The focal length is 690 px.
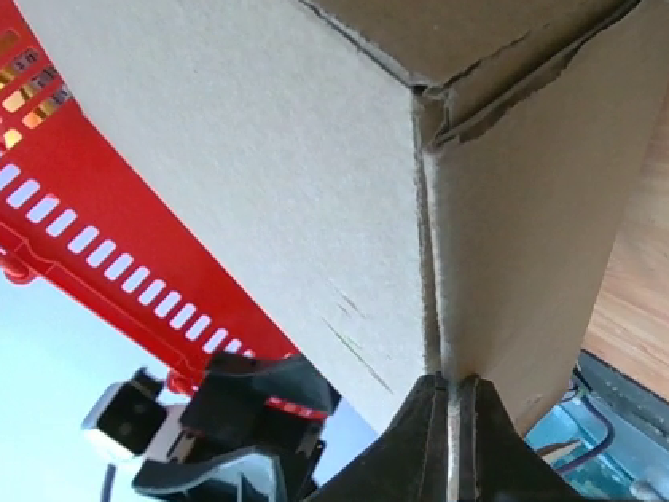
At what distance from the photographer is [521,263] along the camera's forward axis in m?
0.132

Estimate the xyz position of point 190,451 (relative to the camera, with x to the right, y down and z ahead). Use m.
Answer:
(-0.097, 0.139, 0.486)

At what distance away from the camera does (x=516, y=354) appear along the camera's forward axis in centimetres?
16.6

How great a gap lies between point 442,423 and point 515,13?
0.062 meters

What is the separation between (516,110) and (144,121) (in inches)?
6.66

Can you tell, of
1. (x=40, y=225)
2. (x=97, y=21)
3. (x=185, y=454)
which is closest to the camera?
(x=97, y=21)

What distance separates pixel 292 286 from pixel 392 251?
9.1 centimetres

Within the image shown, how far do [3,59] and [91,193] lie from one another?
0.330ft

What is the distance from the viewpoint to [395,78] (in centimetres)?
8.8

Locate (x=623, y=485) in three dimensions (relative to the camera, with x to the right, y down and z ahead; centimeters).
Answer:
(29.1, 23.7, 63.9)

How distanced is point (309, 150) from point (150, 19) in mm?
62

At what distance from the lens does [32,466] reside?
0.903 meters

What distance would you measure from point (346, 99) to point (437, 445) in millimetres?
52

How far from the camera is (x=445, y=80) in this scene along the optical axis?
85mm

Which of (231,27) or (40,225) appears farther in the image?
(40,225)

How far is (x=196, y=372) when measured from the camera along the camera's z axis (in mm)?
585

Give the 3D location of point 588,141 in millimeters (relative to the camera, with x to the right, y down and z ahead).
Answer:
(47, -20, 122)

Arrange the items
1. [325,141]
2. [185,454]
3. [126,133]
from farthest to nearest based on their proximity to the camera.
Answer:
1. [185,454]
2. [126,133]
3. [325,141]

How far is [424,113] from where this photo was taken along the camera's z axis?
0.088 m

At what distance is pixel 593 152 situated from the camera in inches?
4.97

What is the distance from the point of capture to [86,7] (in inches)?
8.28

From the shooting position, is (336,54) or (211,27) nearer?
(336,54)

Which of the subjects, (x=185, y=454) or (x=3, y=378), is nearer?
(x=185, y=454)
